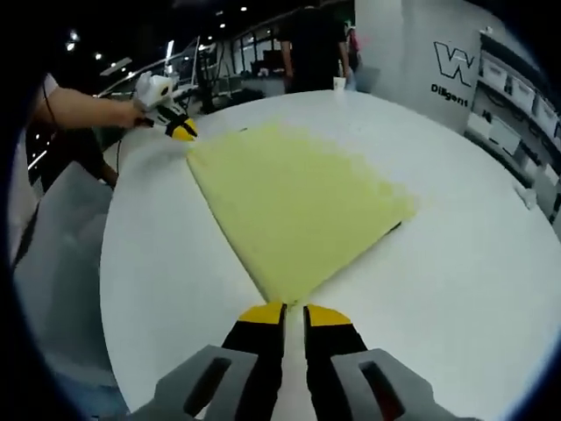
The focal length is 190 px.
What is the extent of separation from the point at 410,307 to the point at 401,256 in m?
0.057

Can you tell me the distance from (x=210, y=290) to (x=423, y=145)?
534 millimetres

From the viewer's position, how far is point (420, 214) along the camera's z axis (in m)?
0.206

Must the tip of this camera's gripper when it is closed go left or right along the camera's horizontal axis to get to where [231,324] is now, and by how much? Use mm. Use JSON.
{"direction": "left", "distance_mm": 61}

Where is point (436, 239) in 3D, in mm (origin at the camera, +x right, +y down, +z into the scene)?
(181, 26, 177)

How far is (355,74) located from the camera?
166.1 centimetres

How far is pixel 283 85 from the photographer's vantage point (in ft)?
5.895

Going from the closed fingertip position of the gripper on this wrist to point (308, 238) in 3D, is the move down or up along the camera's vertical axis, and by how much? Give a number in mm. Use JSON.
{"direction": "up", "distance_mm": 36}

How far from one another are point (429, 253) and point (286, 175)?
8.46 inches

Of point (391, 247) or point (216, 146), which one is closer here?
point (391, 247)

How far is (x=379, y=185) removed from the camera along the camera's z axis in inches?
9.54

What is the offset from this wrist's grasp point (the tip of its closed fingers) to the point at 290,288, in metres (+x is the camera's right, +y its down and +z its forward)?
(-0.011, 0.005, 0.025)

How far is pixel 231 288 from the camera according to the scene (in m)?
0.155

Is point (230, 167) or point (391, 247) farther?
point (230, 167)

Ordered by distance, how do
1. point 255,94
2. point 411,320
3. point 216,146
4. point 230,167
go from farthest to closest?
point 255,94 > point 216,146 > point 230,167 > point 411,320

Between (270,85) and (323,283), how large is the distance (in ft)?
8.294

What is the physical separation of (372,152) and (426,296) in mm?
271

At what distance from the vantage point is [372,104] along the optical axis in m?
0.617

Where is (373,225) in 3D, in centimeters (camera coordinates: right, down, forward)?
(9.1, 0.8, 19.0)

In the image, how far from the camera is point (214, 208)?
0.742 feet

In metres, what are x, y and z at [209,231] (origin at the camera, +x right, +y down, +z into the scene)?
(-0.095, 0.014, 0.202)

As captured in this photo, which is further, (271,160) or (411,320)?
(271,160)

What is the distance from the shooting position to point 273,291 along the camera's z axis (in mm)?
152

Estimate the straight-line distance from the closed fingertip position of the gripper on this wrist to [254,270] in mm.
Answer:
60

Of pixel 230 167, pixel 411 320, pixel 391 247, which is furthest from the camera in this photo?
pixel 230 167

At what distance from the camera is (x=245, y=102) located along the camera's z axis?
2.266 meters
